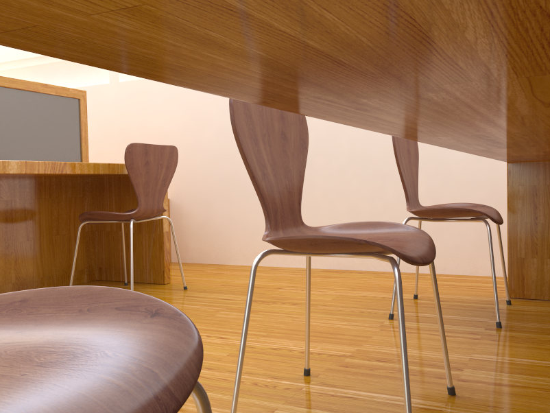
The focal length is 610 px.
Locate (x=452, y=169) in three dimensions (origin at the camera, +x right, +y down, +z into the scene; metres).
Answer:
(0.91, -0.19, 3.18)

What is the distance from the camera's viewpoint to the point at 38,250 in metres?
2.87

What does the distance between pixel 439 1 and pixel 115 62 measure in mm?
155

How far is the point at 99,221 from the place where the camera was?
2.75 m

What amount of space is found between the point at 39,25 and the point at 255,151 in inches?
41.4

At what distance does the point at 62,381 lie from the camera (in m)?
0.41

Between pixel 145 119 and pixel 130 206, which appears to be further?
pixel 145 119

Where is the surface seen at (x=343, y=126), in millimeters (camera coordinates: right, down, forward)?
(380, -446, 3421)

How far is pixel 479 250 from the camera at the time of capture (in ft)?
10.3

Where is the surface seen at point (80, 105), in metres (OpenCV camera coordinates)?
(-1.03, -0.54, 3.19)

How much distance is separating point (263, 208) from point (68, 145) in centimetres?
215

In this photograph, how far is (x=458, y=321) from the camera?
84.8 inches

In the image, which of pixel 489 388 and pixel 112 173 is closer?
pixel 489 388

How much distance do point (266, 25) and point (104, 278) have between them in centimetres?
315

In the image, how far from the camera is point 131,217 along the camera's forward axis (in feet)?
8.67

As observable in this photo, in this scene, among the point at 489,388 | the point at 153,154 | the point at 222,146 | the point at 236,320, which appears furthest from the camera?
the point at 222,146

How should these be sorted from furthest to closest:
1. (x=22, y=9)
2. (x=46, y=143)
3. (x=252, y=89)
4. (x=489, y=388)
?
(x=46, y=143) → (x=489, y=388) → (x=252, y=89) → (x=22, y=9)

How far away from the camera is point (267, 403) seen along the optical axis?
1.38 metres

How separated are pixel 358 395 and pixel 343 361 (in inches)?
10.5

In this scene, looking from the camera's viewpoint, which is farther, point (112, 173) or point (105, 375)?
point (112, 173)

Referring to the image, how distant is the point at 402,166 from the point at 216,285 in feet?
3.92

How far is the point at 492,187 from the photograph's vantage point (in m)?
3.11

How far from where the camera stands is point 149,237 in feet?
10.1
